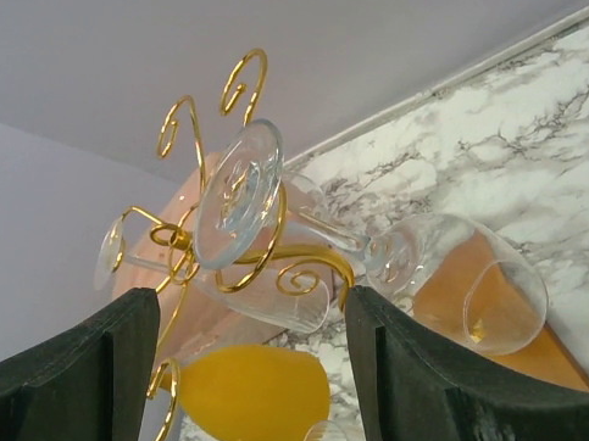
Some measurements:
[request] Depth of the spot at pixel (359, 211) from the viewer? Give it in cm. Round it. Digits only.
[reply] 71
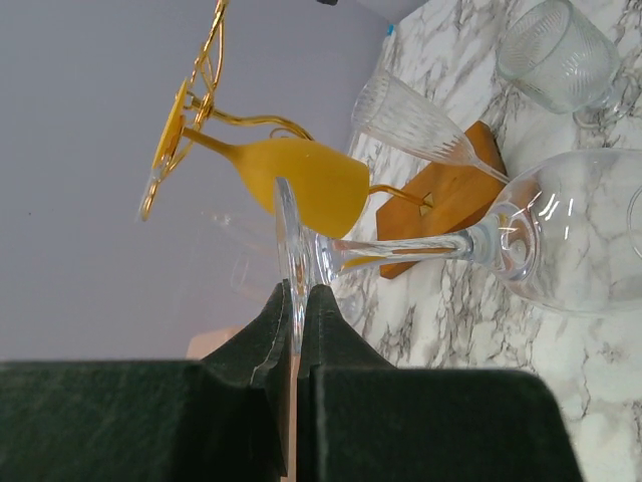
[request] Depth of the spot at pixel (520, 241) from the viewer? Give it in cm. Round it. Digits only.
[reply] 16
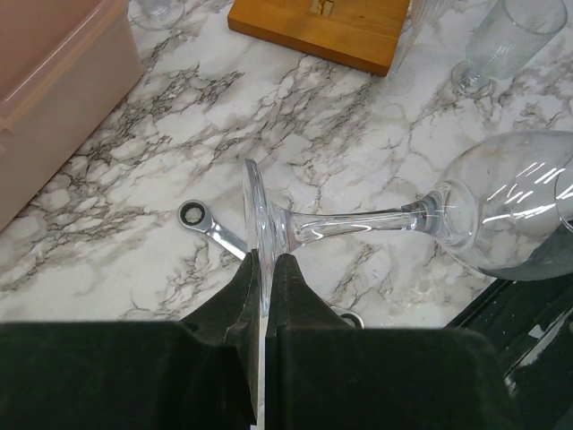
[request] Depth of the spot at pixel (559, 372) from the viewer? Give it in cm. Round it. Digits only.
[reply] 36
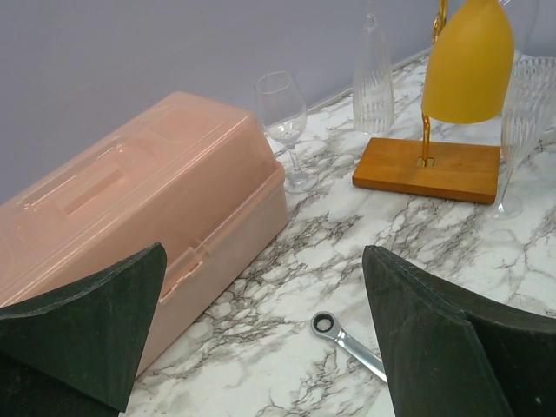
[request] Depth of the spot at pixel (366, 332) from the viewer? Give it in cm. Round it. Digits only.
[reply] 42
